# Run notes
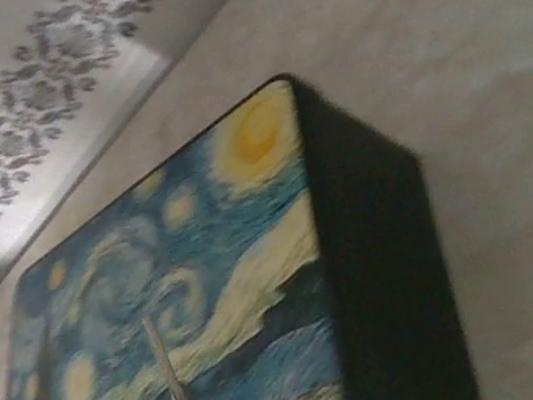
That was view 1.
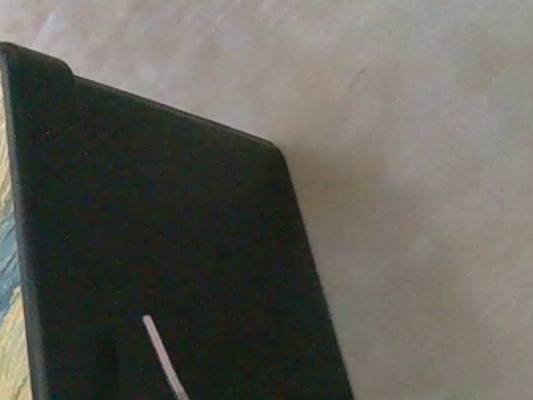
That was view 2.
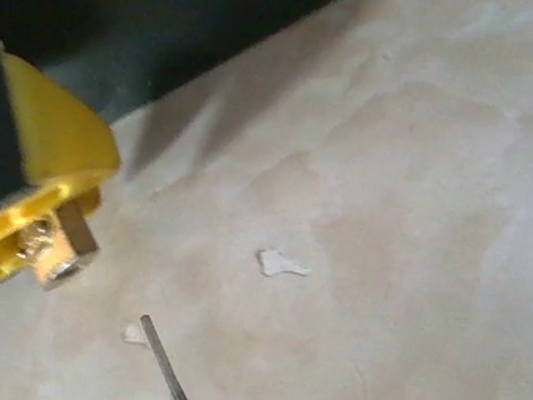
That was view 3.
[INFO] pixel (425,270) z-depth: 0.136 m
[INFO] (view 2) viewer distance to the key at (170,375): 0.102 m
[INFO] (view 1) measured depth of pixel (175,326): 0.246 m
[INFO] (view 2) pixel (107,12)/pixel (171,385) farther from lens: pixel (107,12)
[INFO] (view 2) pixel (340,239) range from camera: 0.163 m
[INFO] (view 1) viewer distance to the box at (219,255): 0.239 m
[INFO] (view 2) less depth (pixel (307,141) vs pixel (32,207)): pixel (32,207)
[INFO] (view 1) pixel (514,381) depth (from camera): 0.233 m
